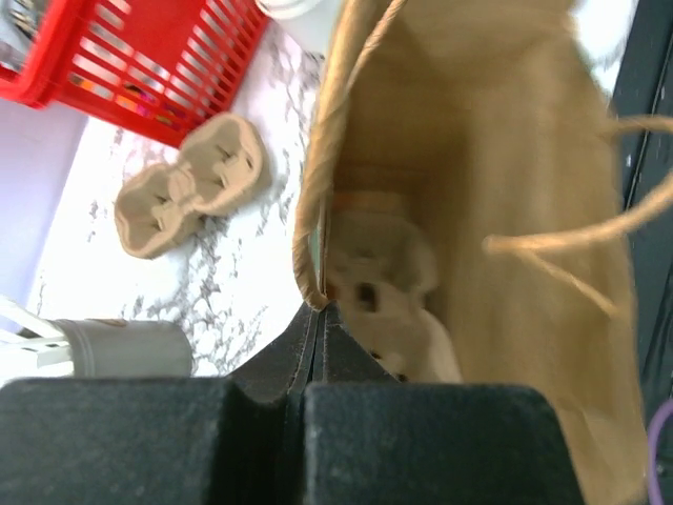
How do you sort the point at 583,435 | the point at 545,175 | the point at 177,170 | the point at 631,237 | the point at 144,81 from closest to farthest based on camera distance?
the point at 583,435 → the point at 545,175 → the point at 631,237 → the point at 144,81 → the point at 177,170

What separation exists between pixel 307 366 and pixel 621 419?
0.459 ft

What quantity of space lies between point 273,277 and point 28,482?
46.3cm

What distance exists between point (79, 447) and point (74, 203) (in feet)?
2.391

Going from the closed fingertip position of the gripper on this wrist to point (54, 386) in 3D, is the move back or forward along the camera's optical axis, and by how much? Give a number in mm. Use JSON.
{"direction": "back", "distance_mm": 115}

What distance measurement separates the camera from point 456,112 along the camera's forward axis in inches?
10.40

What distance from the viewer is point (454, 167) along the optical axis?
30.4cm

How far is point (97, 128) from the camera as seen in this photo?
25.29 inches

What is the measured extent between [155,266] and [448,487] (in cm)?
58.8

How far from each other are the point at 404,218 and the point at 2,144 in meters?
0.577

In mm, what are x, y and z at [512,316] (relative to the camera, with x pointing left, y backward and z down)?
(-102, -241, 34)

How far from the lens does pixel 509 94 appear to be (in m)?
0.232

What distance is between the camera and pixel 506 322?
248 mm

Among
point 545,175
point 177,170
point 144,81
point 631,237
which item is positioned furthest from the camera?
point 177,170

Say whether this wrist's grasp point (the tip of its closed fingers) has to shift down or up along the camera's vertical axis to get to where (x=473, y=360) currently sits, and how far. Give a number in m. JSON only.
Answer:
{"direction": "down", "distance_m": 0.052}

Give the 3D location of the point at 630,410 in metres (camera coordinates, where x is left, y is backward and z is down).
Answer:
(-0.110, -0.154, 0.058)

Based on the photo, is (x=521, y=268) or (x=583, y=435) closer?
(x=583, y=435)

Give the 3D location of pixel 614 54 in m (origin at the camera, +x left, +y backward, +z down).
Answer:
(-0.264, -0.390, -0.195)

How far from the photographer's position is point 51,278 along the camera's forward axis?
631 mm

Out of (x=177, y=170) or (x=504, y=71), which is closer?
(x=504, y=71)

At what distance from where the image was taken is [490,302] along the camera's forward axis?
268mm

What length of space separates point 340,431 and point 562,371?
19.6 centimetres

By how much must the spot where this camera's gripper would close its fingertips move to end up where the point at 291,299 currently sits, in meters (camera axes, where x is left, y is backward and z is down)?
(0.048, -0.327, 0.029)

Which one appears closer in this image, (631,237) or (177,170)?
(631,237)

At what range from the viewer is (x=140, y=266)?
0.567m

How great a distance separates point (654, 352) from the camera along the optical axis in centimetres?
34.7

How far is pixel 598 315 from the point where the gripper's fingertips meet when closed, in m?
0.120
